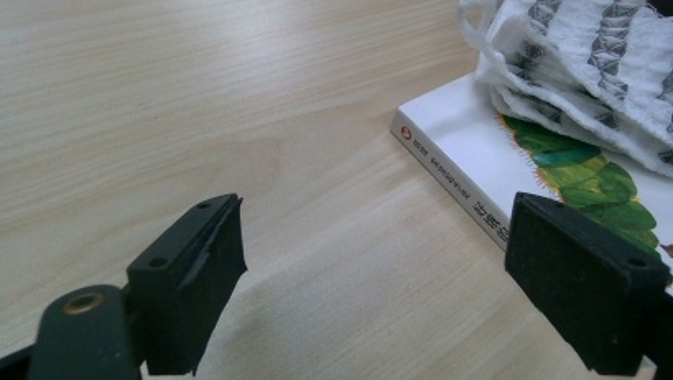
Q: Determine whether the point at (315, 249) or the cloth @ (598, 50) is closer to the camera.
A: the point at (315, 249)
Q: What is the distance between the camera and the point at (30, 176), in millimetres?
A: 137mm
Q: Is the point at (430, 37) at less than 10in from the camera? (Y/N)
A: Y
